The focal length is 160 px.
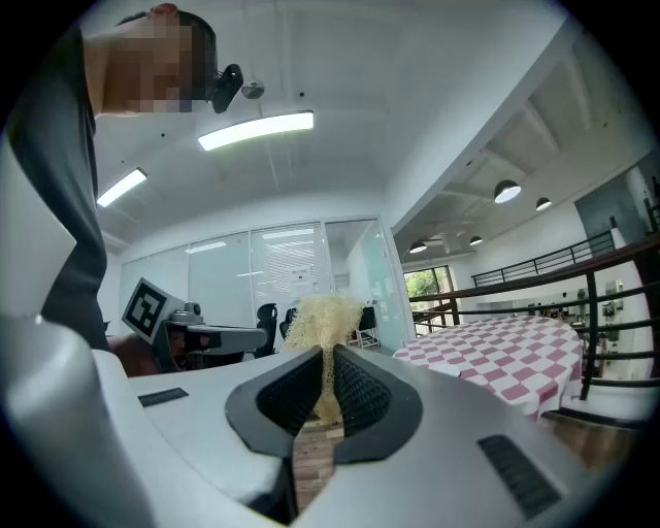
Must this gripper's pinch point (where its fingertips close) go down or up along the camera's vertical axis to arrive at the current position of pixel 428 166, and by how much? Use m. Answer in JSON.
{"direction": "up", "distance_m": 1.179}

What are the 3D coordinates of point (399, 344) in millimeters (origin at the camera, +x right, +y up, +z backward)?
(1091, -1245, -2191)

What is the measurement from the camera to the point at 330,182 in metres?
2.486

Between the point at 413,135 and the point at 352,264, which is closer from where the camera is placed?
the point at 413,135

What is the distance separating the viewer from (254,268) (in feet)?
6.656

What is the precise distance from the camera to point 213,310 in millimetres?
1812

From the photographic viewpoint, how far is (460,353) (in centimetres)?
59.5

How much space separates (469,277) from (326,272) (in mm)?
7438

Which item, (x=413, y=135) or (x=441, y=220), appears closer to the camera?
(x=413, y=135)

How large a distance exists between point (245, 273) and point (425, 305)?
249.93 inches

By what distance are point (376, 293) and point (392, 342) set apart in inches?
37.35

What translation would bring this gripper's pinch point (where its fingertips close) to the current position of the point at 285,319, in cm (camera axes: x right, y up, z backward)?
(-53.5, -57.3, -164.3)

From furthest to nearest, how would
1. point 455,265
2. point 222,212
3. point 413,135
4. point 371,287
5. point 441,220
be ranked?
point 455,265 → point 441,220 → point 371,287 → point 222,212 → point 413,135

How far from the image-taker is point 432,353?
71.7 cm

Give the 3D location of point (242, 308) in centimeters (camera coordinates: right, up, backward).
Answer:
(-118.4, -57.1, -188.9)

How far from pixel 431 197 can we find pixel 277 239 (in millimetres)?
2136

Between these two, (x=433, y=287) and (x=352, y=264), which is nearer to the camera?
(x=352, y=264)

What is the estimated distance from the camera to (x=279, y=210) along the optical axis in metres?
2.258

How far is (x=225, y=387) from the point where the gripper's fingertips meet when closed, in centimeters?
7.1

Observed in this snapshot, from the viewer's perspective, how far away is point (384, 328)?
2751 millimetres

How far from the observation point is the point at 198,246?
77.77 inches

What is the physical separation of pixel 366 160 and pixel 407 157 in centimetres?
113.3

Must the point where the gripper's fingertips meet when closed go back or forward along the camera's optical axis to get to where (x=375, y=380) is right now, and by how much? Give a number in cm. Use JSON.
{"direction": "back", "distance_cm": 4.4}

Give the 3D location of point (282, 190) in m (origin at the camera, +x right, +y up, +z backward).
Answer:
(-0.802, 1.257, -2.338)

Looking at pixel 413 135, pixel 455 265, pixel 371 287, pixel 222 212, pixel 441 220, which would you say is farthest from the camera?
pixel 455 265

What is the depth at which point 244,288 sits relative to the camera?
1954 mm

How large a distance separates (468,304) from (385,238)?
223.19 inches
